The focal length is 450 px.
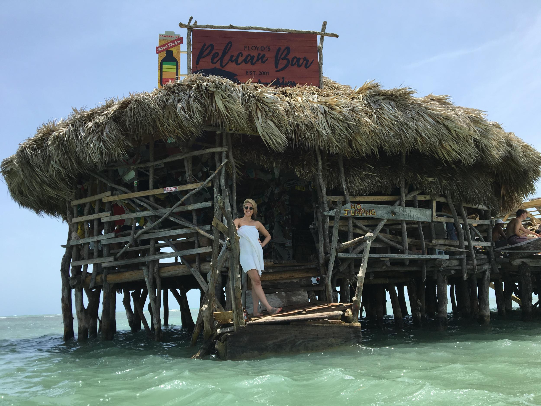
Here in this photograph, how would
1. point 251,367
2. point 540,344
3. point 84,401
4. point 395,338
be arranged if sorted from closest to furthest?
point 84,401
point 251,367
point 540,344
point 395,338

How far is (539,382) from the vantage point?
470 cm

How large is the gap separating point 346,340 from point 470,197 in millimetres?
5367

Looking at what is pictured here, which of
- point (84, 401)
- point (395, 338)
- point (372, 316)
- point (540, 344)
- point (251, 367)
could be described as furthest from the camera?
point (372, 316)

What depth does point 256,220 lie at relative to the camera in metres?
7.08

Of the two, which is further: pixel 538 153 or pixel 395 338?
pixel 538 153

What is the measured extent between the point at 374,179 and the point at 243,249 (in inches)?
149

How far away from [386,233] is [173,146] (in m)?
4.81

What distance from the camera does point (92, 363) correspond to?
688 centimetres

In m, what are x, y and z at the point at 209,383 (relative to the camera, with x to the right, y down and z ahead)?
(-0.65, 1.93, 4.84)

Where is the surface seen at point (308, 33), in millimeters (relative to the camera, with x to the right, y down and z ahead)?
(860, -3867, 10289)

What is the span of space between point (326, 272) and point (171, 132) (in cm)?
392

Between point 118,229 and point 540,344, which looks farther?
point 118,229

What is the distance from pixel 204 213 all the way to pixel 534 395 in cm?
803

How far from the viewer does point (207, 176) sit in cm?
929

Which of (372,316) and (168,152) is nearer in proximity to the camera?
(168,152)

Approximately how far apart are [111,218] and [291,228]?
4.60 m

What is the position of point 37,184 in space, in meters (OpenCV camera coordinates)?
(-4.75, -0.38, 9.23)

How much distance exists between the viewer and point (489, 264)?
1084cm

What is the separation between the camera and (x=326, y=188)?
9.24 meters

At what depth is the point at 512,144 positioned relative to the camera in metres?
10.4

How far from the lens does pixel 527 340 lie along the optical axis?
7.93m

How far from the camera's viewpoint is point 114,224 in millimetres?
9641
